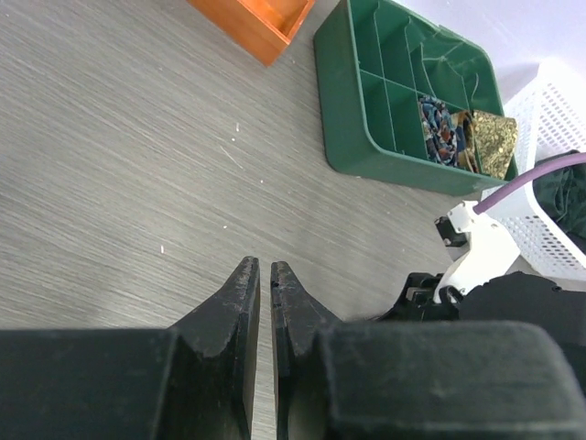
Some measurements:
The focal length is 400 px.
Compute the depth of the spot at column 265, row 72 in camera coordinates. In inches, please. 19.1in
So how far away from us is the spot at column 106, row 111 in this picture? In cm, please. 36.3cm
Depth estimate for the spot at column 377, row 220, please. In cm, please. 52.8cm
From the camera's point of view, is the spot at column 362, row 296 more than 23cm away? yes
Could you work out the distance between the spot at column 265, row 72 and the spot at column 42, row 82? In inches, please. 9.7in
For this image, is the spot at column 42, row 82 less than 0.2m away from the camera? no
